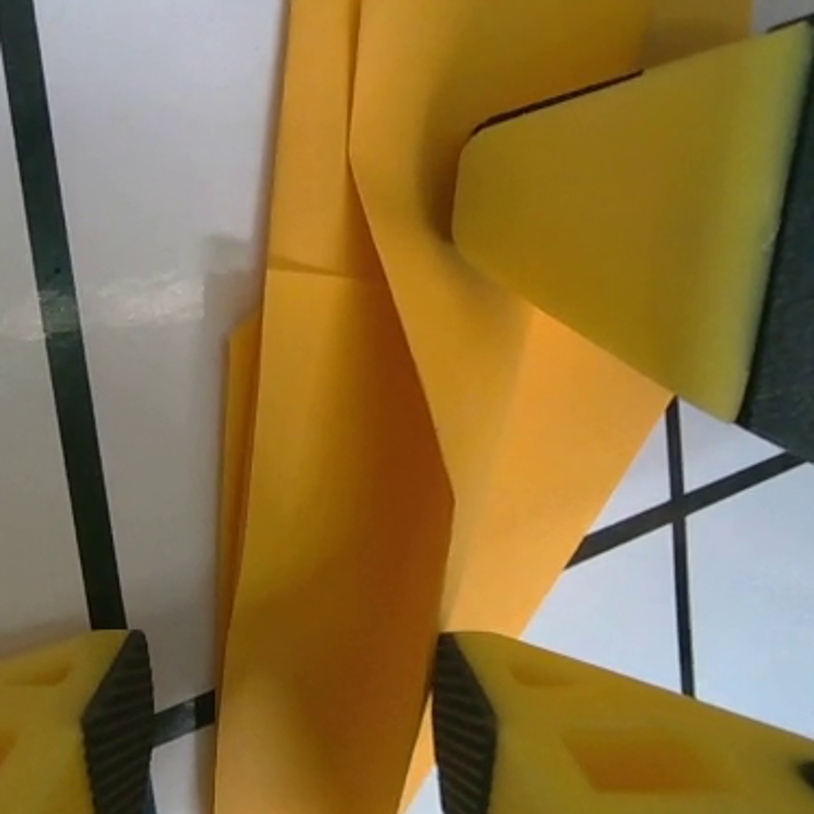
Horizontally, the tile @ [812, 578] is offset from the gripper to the right.
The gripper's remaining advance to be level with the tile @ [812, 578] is 0.065 m.
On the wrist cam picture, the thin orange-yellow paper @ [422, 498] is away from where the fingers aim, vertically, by 0.008 m up.
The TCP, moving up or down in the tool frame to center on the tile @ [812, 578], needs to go 0.043 m down.
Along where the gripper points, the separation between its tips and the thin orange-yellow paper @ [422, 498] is 0.020 m.
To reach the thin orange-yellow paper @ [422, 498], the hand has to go right.
